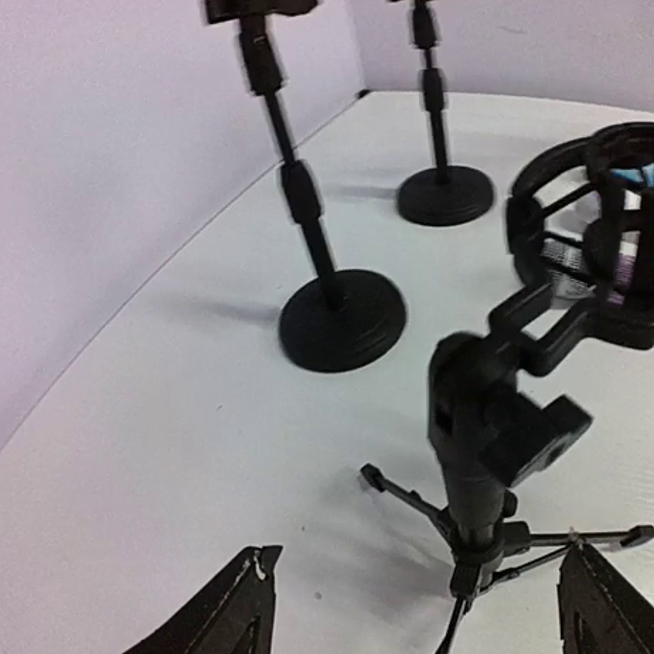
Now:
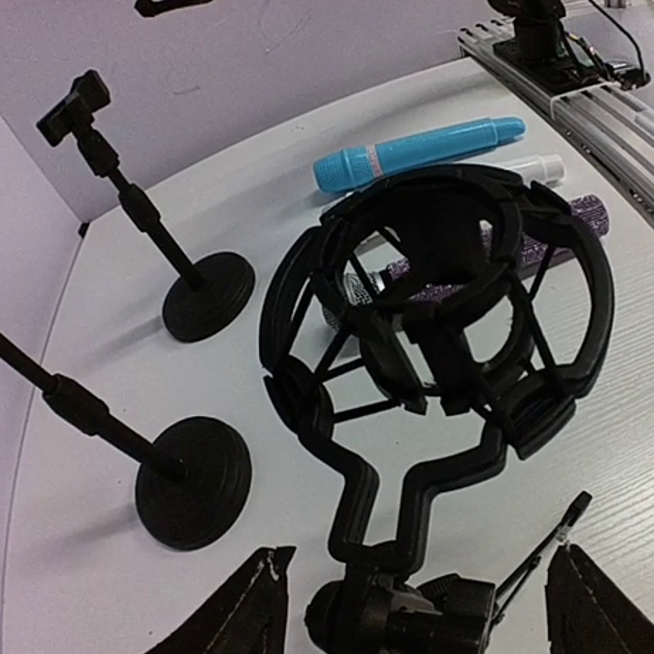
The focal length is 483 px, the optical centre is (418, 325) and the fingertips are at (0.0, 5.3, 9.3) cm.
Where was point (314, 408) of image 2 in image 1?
[535, 232]
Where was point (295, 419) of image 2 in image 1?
[514, 232]
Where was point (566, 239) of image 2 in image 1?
out of view
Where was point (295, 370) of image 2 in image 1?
[532, 204]
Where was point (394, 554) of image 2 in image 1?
[535, 343]
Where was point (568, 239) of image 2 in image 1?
out of view
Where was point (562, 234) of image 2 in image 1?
out of view
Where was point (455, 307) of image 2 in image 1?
out of view
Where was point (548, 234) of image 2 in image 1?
out of view
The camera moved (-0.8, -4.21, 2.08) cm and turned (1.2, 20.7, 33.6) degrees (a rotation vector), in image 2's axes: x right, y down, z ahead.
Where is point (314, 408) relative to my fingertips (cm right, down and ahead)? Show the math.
Match in image 1: (535, 232)
Lens distortion: small
Corrected for the turn = (535, 232) rotated by (-1.2, -20.7, -33.6) degrees = (300, 243)
Shift in y = 243 − 408 = -165 px
Pixels from centre = 243 − 325 = -82 px
Depth = (focal length × move down − pixels from centre × move ahead) / shift = (483 × (-4.21) − (-82) × 2.08) / (-165) = (-2033.43 − (-170.56)) / (-165) = -1862.87 / (-165) = 11.3 cm
Right of the camera = (x − centre x) × depth / focal length = (314 − 418) × 11.3 / 483 = -2.4 cm
Down from the camera = (y − centre y) × depth / focal length = (408 − 325) × 11.3 / 483 = 1.9 cm
Offset = (right, down, depth) − fingertips = (-2.4, 1.9, 11.3) − (0.0, 5.3, 9.3) = (-2.4, -3.4, 2.0) cm
Would the fingertips close on that exact spot? no
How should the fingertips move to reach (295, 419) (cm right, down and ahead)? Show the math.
Match in image 1: (514, 232)
Lens distortion: small
Corrected for the turn = (514, 232) rotated by (-1.2, -20.7, -33.6) degrees = (282, 253)
Shift in y = 253 − 419 = -166 px
Pixels from centre = 253 − 325 = -72 px
Depth = (focal length × move down − pixels from centre × move ahead) / shift = (483 × (-4.21) − (-72) × 2.08) / (-166) = (-2033.43 − (-149.76)) / (-166) = -1883.67 / (-166) = 11.3 cm
Right of the camera ≈ -3.0 cm
Down from the camera ≈ 2.3 cm
Offset = (right, down, depth) − fingertips = (-3.0, 2.3, 11.3) − (0.0, 5.3, 9.3) = (-3.0, -3.0, 2.0) cm
Would the fingertips close on that exact spot? no
